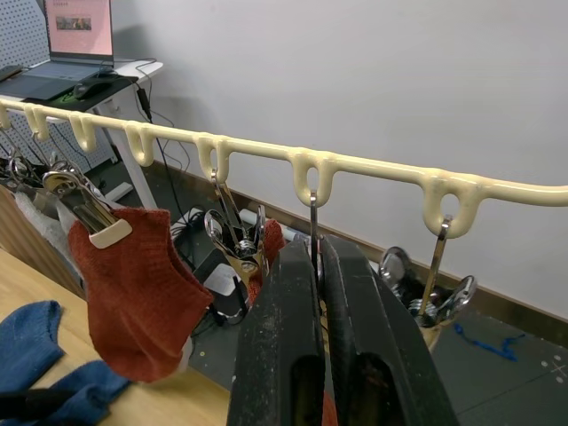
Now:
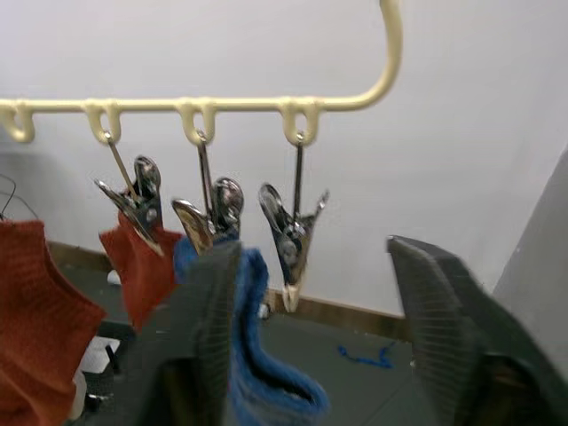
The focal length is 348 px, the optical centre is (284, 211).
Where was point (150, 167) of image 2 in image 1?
moved
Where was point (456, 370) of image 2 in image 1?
on the gripper
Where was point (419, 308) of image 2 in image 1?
on the gripper
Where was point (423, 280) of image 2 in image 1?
on the gripper
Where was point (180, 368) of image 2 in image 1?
on the gripper
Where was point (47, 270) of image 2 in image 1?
moved
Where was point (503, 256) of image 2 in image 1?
out of view
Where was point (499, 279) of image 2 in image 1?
out of view
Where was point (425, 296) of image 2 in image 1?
on the gripper
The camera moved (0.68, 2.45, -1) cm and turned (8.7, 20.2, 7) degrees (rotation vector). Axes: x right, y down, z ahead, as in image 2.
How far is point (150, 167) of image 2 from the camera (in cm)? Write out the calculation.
In image 1: it moved, so can't triangulate
Depth by eye ~ 20.3 cm
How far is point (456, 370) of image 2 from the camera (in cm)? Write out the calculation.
In image 1: it moves with the camera, so can't triangulate
Depth by eye ~ 6.7 cm
